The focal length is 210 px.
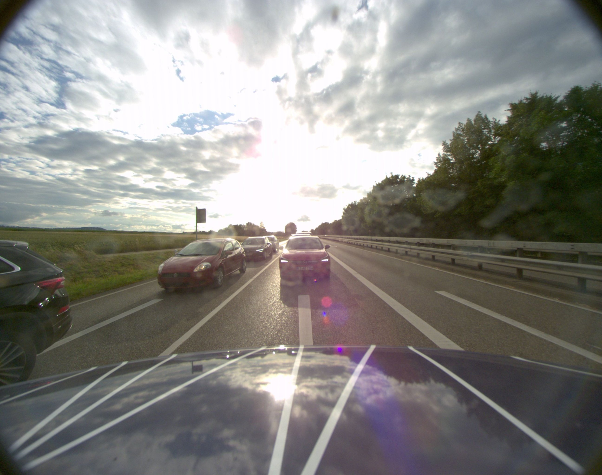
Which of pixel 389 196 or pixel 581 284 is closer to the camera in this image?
pixel 581 284

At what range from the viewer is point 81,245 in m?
15.5

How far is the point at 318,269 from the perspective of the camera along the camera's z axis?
21.3 feet

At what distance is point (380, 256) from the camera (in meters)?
14.5

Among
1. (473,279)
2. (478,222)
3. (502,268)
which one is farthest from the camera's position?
(478,222)

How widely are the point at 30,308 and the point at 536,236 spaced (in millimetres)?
27324

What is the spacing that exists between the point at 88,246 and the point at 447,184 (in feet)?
108

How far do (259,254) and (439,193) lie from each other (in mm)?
23731

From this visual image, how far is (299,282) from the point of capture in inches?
253

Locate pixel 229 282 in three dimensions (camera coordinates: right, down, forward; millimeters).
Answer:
(-2658, 1539, 7710)

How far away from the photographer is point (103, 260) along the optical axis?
37.3 feet

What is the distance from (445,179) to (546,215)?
28.5 ft

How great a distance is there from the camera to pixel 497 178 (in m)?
16.4

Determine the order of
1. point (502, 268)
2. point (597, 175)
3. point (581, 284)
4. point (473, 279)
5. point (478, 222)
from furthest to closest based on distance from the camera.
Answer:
point (478, 222) → point (597, 175) → point (473, 279) → point (502, 268) → point (581, 284)

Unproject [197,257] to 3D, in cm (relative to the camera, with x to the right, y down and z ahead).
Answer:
(-379, 63, 768)

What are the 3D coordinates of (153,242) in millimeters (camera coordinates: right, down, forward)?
(-16008, 248, 22754)

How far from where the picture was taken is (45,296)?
2.43 metres

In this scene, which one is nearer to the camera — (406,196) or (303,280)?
(303,280)

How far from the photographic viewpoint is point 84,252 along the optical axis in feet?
45.8

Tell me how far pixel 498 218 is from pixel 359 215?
131ft

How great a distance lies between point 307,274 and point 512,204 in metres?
19.3

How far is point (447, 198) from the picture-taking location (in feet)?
76.5

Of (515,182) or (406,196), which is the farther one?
(406,196)
